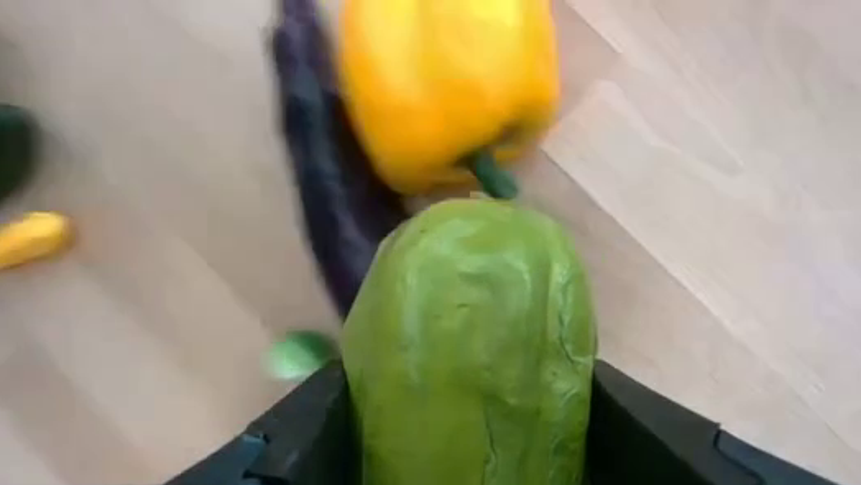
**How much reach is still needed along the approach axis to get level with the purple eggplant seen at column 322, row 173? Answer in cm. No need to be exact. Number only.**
10

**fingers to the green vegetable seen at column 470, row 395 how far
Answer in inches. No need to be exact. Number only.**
1

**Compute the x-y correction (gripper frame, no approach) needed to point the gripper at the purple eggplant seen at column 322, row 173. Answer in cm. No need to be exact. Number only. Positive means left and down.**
(5, -3)

